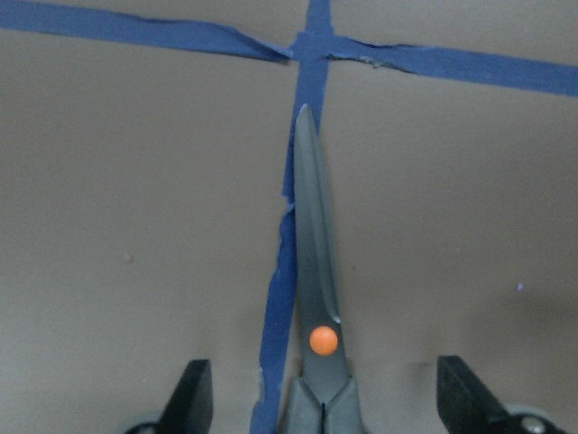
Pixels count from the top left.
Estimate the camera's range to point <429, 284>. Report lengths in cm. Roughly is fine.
15
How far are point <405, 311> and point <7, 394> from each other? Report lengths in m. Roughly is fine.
0.15
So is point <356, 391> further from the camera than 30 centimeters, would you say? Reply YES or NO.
NO.
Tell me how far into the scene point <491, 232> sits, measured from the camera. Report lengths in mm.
147
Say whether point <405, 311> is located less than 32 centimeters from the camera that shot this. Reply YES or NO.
YES.
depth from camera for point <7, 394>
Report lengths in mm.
160
